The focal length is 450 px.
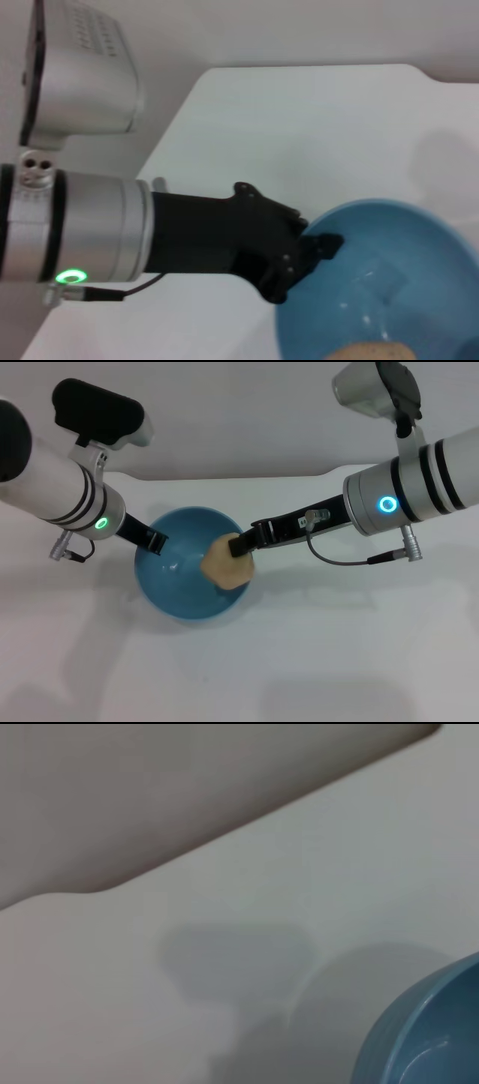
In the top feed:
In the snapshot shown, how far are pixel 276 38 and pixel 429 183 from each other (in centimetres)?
27.6

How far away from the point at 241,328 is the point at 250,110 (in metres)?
0.301

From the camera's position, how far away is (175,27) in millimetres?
665

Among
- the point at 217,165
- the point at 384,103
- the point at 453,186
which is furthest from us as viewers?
the point at 217,165

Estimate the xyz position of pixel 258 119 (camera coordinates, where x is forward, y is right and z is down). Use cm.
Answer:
(60.3, 1.9, -8.2)

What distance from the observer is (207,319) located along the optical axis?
1.564 feet

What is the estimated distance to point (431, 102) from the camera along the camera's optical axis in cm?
44.0

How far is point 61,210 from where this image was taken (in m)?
0.242

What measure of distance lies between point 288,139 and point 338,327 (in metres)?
0.250

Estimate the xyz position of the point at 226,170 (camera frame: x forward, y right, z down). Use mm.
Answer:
(590, -24, -14)

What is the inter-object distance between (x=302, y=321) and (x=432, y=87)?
261 millimetres

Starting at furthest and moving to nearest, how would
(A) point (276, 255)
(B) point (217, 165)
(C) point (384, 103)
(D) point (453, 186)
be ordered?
(B) point (217, 165)
(C) point (384, 103)
(D) point (453, 186)
(A) point (276, 255)

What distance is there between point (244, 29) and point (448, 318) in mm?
417

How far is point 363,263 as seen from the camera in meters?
0.358

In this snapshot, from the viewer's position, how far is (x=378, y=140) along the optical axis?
45.7cm

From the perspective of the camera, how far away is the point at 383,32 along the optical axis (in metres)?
0.461

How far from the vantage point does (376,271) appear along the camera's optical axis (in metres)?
0.355

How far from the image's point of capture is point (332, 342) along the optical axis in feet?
1.169

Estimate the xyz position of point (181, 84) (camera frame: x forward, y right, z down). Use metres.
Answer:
(0.859, -0.119, -0.183)

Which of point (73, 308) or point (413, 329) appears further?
point (73, 308)

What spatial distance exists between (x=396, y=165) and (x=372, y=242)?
0.109 m

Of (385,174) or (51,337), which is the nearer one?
(385,174)

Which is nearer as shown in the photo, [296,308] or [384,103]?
[296,308]
